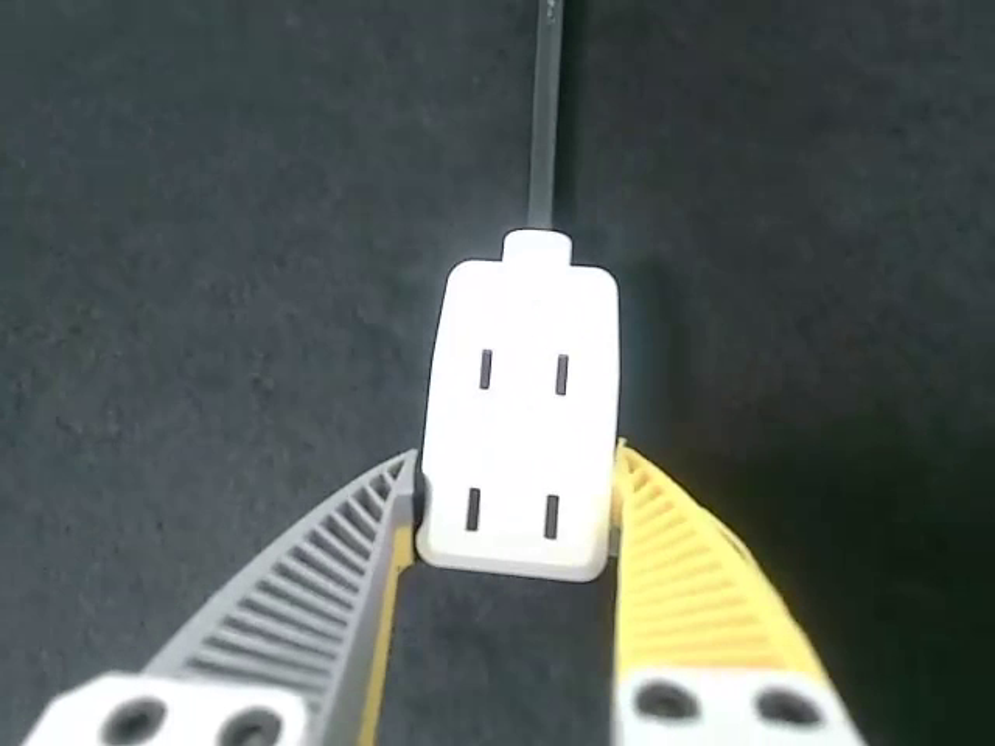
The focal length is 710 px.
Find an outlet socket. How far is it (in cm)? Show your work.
Position in the image: (520, 411)
Endpoints: (509, 573), (535, 231)
Size in the image = √((535 − 509)² + (573 − 231)²) = 343 px
Real size ≈ 5.1 cm
Distance = focal length × real size / size in the image = 710 × 5.1 / 343 = 10.6 cm
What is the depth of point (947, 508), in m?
0.107
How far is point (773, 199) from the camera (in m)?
0.112
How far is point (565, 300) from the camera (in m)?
0.103
